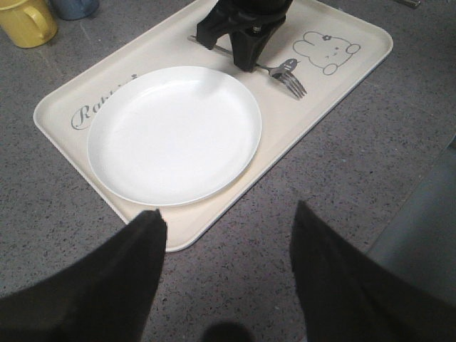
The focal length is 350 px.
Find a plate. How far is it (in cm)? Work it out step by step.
Location: (174, 135)
Endpoints: (88, 136), (260, 136)
Apparent size = 260 - 88 = 172 px
Real size: about 18.0 cm
Distance from the camera = focal length * real size / apparent size = 350 * 18.0 / 172 = 36.6 cm
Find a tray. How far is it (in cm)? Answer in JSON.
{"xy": [317, 31], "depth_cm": 46.0}
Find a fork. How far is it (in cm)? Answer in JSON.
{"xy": [281, 73], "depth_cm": 40.2}
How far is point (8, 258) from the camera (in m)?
0.323
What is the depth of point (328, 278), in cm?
9.1
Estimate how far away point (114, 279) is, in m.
0.081
